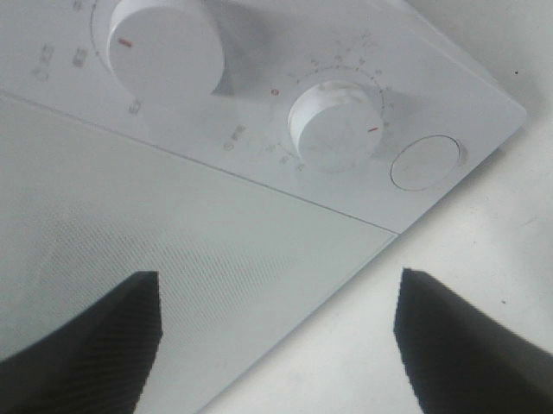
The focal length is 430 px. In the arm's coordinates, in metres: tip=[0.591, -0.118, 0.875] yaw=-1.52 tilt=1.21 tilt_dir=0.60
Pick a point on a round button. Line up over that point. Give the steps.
Round button: pixel (425, 163)
Going straight down, the gripper lands at: (531, 359)
Gap right in the picture ≈ -0.001 m
Gap up in the picture ≈ 0.087 m
Picture right, in the arm's axes = (cos(yaw), sin(yaw)) = (cos(-1.52), sin(-1.52)) = (0.051, -0.999)
Picture up, in the arm's axes = (-sin(yaw), cos(yaw)) = (0.999, 0.051)
Move = gap right · picture right + gap up · picture up = -0.001 · (0.051, -0.999) + 0.087 · (0.999, 0.051) = (0.087, 0.005) m
Target = tip + move = (0.591, -0.118) + (0.087, 0.005) = (0.678, -0.113) m
Distance to move = √(0.087² + 0.005²) = 0.087 m
Already lined up (within 0.02 m)? 0.087 ≥ 0.02, so no
